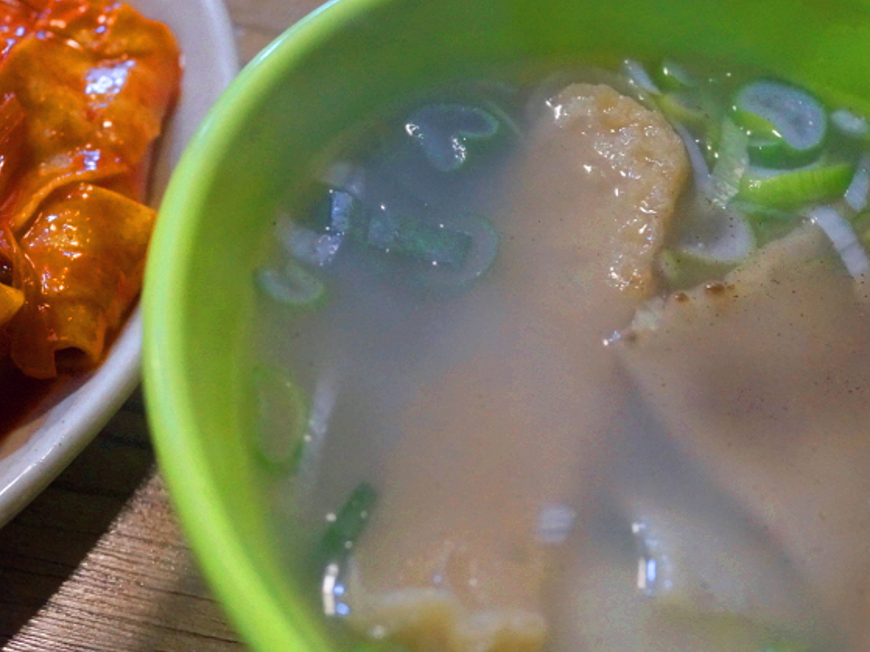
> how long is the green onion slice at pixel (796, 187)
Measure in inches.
0.6
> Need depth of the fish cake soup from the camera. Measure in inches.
6.6
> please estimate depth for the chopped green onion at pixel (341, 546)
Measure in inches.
6.1
